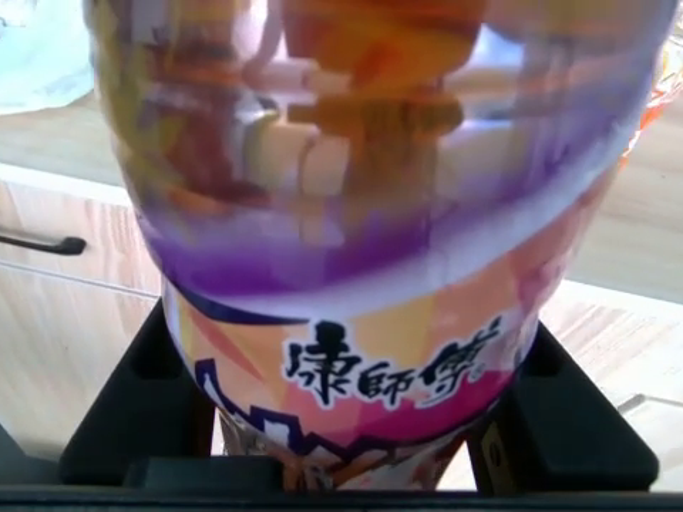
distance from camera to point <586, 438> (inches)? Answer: 3.0 inches
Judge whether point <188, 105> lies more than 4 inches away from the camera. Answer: no
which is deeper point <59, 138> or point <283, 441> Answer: point <59, 138>
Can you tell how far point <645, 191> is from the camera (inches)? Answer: 22.2 inches
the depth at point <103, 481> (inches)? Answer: 2.5 inches
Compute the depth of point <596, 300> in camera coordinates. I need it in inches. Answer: 17.2 inches
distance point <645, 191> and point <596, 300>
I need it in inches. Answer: 8.2 inches
